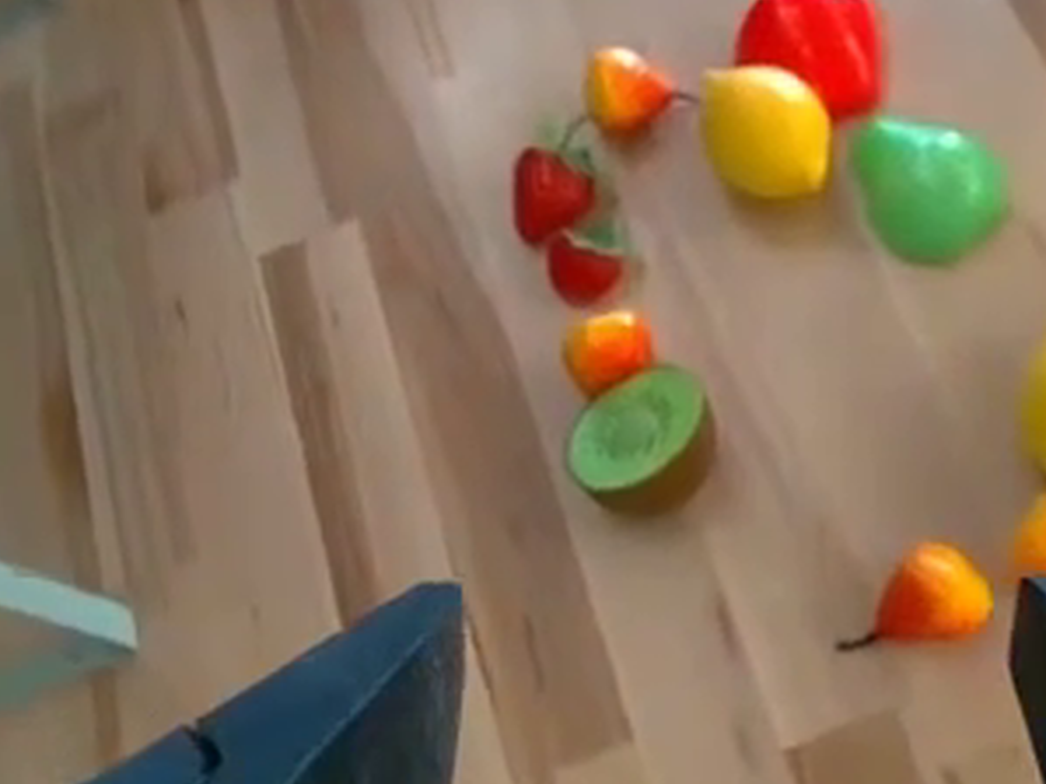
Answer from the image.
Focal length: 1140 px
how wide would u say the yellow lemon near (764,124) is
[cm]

4.4 centimeters

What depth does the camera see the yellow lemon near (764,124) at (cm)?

39.4 centimeters

